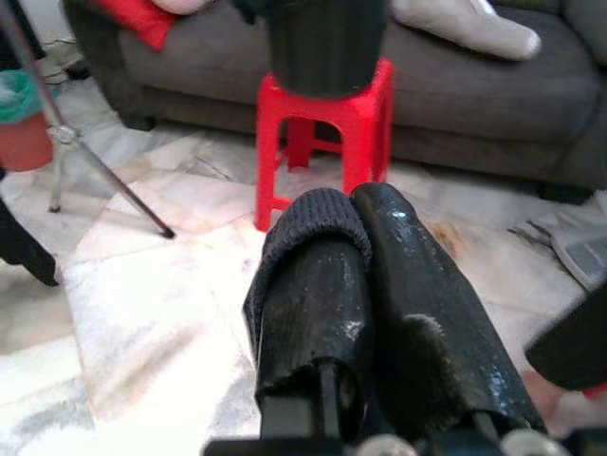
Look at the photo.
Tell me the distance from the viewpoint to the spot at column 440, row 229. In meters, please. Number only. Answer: 1.126
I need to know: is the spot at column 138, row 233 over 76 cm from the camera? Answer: Yes.
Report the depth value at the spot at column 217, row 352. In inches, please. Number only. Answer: 34.1
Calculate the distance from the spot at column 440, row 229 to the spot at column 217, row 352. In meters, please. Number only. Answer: 0.704
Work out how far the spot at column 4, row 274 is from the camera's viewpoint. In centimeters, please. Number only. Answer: 101.8
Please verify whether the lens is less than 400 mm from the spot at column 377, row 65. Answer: No.
